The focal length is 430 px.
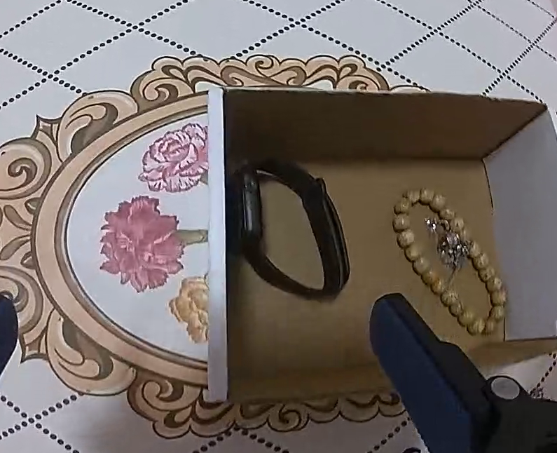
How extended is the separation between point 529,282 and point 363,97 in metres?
0.143

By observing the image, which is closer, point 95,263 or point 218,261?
point 218,261

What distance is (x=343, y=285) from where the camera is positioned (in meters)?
0.217

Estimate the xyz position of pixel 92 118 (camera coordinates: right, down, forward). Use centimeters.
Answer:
(-10.5, -6.1, 22.2)

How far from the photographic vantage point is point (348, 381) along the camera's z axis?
0.181 m

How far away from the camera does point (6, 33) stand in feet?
0.739

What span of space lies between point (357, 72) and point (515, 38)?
0.531 ft

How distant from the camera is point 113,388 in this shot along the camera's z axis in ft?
0.634

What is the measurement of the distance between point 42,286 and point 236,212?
109mm

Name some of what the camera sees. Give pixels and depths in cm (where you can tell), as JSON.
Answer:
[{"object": "tan bead bracelet", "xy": [446, 263]}, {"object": "black watch band", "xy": [293, 227]}, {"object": "open cardboard box", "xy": [530, 212], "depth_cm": 21.2}]

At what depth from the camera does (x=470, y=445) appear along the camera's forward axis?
0.225 feet

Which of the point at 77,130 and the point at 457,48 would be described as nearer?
the point at 77,130

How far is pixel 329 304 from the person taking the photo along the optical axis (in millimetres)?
219

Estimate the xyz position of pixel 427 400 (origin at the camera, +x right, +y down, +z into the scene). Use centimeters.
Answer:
(3.4, 3.9, 8.6)

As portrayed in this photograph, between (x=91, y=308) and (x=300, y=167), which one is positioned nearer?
(x=91, y=308)

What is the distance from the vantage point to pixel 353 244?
22.8 centimetres

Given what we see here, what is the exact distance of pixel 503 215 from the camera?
0.778 ft

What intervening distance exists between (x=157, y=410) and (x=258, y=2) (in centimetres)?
25.3
